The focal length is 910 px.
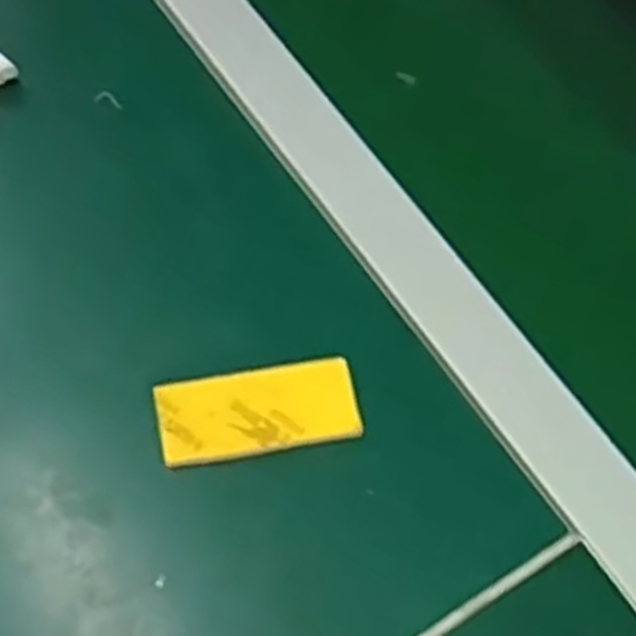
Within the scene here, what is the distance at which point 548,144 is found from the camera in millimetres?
604

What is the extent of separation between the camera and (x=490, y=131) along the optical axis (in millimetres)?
605

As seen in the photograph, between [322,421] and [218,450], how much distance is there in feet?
0.155

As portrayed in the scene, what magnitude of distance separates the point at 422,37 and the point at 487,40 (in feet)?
0.132

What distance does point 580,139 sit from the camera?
599mm

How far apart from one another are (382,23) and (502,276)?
0.186 metres

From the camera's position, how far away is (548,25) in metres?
0.583

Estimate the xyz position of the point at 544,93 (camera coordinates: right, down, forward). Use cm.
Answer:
(14.2, -14.0, 59.4)

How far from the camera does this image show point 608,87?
0.584 m

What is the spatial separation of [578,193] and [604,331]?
9.8 cm

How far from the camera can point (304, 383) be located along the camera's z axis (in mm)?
403

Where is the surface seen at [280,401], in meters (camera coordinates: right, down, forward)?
(-0.017, 0.037, 0.398)

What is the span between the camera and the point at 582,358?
25.34 inches

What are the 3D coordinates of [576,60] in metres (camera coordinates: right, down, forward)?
(0.159, -0.158, 0.585)

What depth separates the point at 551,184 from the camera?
61.2 centimetres

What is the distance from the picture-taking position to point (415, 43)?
589 millimetres
